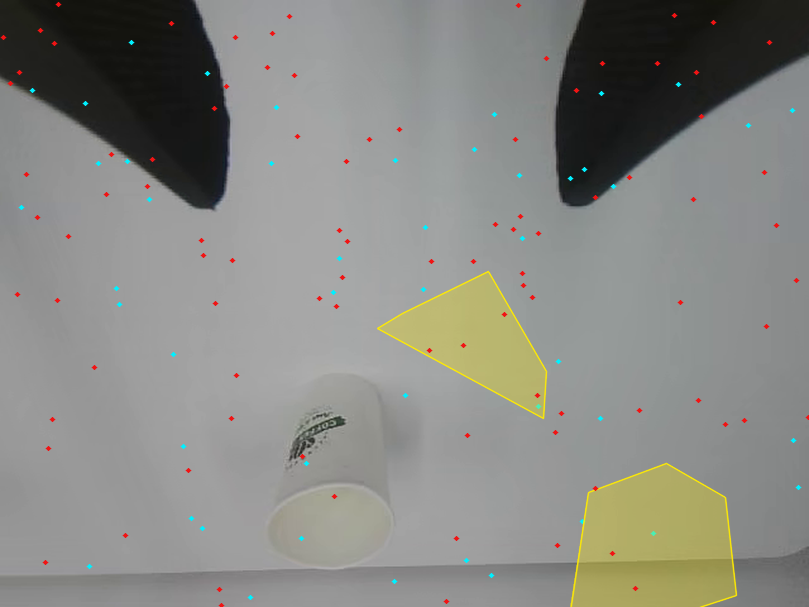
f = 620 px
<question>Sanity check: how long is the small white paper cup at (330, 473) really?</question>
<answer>I'd put the small white paper cup at (330, 473) at 13.1cm.</answer>
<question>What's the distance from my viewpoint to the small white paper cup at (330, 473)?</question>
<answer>Approximately 37.9cm.</answer>
